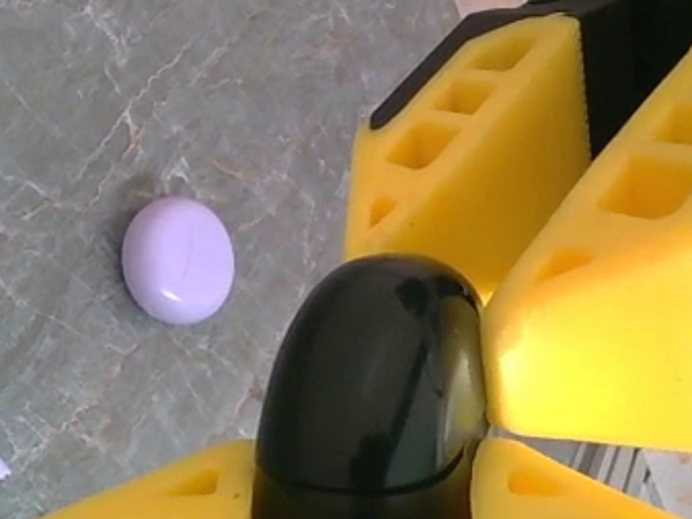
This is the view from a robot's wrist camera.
### How far away from the viewer does the point at (335,489) sit?
A: 37 millimetres
B: 75 millimetres
C: 26 millimetres
D: 53 millimetres
B

### How far does the point at (633,7) lie from the point of view of this shot?
A: 53 millimetres
B: 87 millimetres
C: 145 millimetres
D: 241 millimetres
C

### Need to know if the point at (586,11) is further from the camera than the point at (220,413).
A: No
B: Yes
A

### Report the point-to-point distance between the point at (633,7) and the point at (545,368).
A: 83 millimetres
B: 42 millimetres
C: 164 millimetres
D: 22 millimetres
A

### What's the depth of the point at (545,368) in this frame?
A: 219 millimetres
B: 144 millimetres
C: 95 millimetres
D: 333 millimetres
C

### Give the depth of the point at (674,56) relative to the camera.
A: 70 millimetres
B: 144 millimetres
C: 610 millimetres
D: 296 millimetres
B

### Estimate the camera's range to the point at (658,40).
A: 244 millimetres
B: 145 millimetres
B

